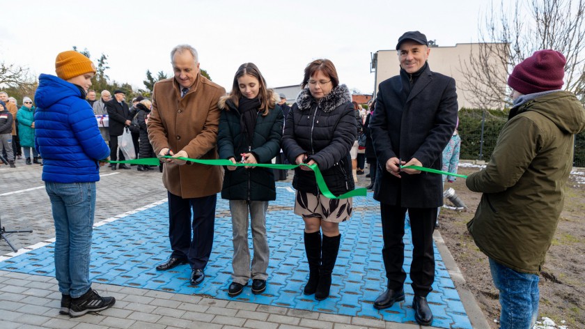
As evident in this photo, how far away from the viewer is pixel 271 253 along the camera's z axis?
15.0ft

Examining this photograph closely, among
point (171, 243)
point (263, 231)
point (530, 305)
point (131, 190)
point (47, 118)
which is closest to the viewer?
point (530, 305)

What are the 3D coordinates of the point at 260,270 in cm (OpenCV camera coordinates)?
(-32, 104, 357)

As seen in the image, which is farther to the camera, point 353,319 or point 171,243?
point 171,243

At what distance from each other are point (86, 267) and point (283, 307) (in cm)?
177

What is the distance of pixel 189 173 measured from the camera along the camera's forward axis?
3.67 metres

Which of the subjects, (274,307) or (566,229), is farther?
(566,229)

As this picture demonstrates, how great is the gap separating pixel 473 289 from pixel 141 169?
1085 cm

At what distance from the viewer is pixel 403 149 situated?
3.05 m

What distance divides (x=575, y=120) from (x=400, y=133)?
3.92ft

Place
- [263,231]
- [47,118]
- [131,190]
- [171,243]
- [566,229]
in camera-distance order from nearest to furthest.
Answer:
[47,118] < [263,231] < [171,243] < [566,229] < [131,190]

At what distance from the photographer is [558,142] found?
217cm

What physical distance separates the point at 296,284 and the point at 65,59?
289cm

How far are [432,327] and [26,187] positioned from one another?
31.6 feet

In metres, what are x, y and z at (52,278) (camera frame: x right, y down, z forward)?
(-2.51, 1.19, 3.82)

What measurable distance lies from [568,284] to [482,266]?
84 cm

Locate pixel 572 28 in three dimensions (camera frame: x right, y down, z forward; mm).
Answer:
(7989, -3881, 10406)

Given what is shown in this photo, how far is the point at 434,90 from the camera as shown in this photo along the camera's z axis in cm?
295

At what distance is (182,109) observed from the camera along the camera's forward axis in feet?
11.9

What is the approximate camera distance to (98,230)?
5.49 m

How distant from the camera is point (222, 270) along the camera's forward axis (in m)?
4.05

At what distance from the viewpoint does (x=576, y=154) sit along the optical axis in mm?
14195
